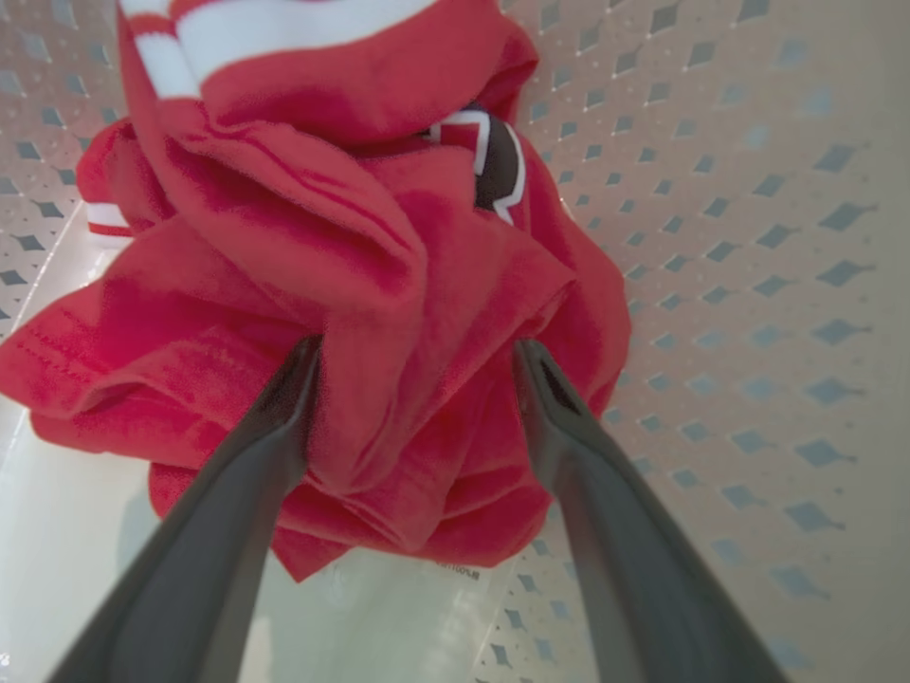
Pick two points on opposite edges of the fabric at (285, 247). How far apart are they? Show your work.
True span ~ 17.8 cm
Edges: (79, 167), (616, 376)
Span in pixels = sqrt((616 - 79)**2 + (376 - 167)**2) = 576 px
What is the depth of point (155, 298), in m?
0.110
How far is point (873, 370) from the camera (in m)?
0.093
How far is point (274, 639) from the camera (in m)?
0.171
